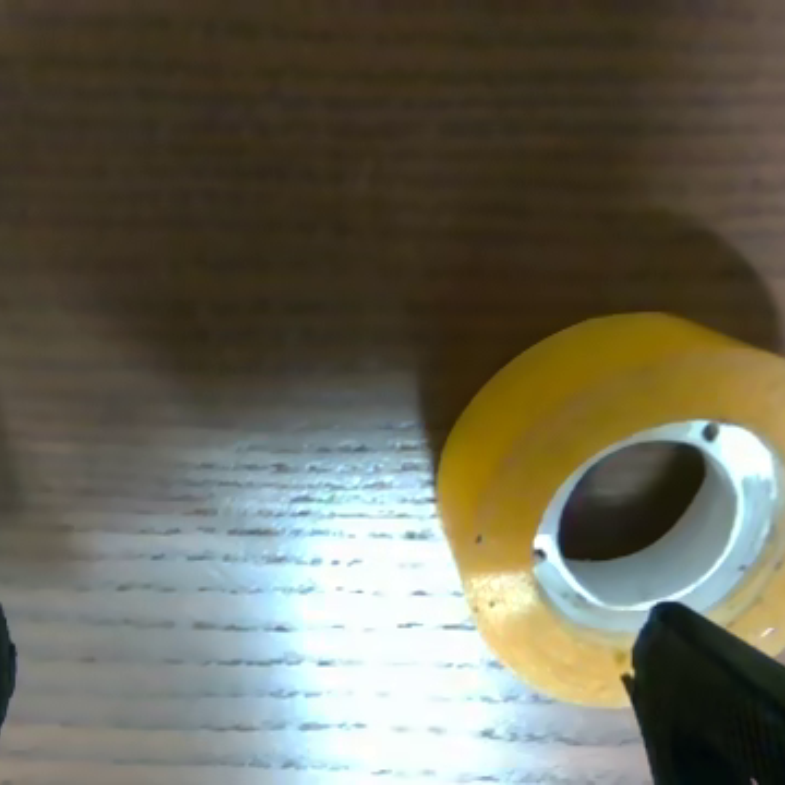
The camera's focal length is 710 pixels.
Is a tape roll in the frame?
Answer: yes
